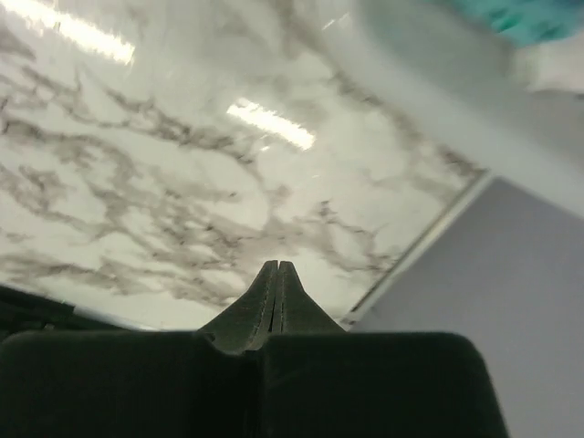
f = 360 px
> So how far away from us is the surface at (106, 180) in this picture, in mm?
255 mm
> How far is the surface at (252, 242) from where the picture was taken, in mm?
295 mm
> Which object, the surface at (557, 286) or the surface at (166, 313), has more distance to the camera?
the surface at (166, 313)
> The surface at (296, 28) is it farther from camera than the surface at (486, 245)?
no
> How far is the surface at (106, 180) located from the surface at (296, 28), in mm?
166 mm
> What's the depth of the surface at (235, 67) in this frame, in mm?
217 mm
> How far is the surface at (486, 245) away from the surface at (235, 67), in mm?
243 mm
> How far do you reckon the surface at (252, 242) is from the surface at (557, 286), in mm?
226 mm
